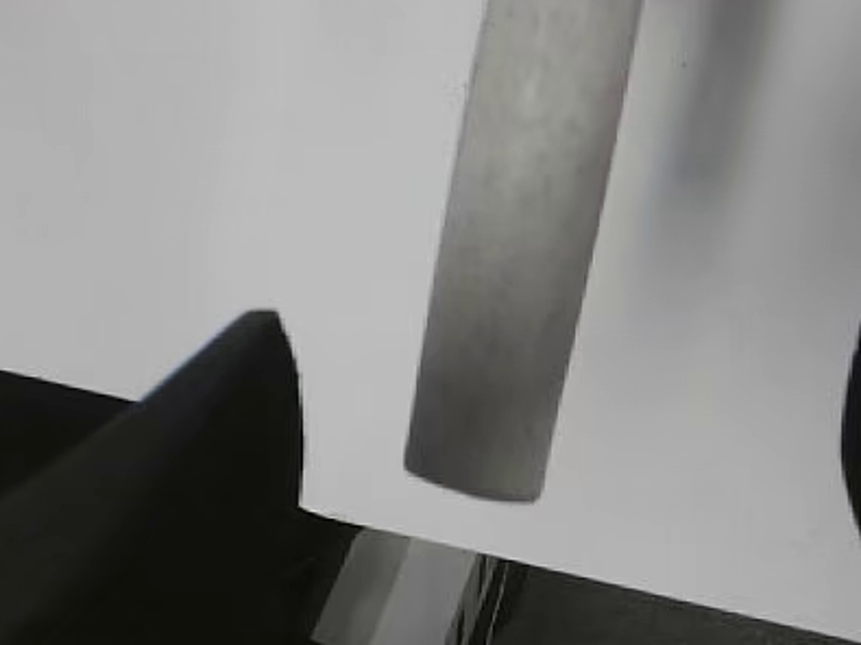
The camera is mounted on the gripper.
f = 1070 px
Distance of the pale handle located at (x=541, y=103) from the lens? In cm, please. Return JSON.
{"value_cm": 12.5}

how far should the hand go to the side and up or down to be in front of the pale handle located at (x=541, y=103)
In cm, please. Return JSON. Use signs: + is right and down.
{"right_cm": -0.4, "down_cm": -2.9}

